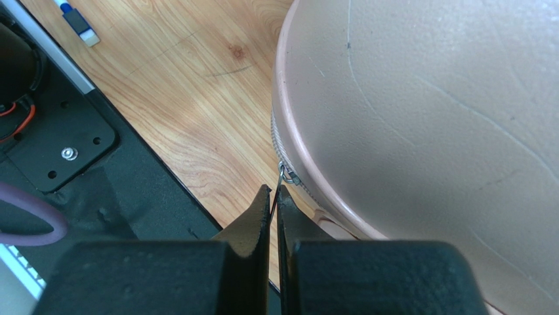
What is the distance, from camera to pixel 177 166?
24.2cm

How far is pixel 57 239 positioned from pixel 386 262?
26.3 centimetres

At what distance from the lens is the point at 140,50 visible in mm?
256

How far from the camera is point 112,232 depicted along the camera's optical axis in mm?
223

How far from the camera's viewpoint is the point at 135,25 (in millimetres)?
260

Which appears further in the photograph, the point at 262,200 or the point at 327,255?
the point at 262,200

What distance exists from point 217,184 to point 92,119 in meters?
0.115

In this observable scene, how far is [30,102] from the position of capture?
0.224 m

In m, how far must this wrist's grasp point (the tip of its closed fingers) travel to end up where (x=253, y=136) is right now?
0.113

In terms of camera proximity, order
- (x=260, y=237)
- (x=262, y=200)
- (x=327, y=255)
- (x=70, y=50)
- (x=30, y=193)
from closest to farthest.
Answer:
(x=327, y=255)
(x=260, y=237)
(x=262, y=200)
(x=30, y=193)
(x=70, y=50)

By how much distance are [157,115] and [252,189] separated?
0.346 ft

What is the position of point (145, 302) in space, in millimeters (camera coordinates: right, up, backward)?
(-14, -16, -30)

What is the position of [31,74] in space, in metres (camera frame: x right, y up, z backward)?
(-0.192, 0.063, -0.221)

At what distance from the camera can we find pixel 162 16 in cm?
26.5

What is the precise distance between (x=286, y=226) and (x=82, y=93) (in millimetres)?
237

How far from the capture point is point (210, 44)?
0.266 m

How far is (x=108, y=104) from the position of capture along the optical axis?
24.3 cm

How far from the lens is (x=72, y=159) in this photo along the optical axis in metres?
0.224

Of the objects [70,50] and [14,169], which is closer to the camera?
[14,169]

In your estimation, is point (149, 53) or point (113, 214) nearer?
point (113, 214)

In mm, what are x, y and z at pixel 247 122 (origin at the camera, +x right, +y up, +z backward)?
(-26, 30, -257)

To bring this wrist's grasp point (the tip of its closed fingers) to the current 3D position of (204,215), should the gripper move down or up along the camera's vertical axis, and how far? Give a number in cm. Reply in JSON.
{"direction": "down", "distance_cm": 3.3}

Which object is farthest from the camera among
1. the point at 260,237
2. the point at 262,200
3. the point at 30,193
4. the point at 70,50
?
the point at 70,50

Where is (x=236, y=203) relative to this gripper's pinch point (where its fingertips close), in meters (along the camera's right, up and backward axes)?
(-0.033, -0.024, -0.093)

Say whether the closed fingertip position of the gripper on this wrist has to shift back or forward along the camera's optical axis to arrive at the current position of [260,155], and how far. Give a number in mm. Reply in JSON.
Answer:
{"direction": "forward", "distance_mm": 103}

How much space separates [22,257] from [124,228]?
75mm
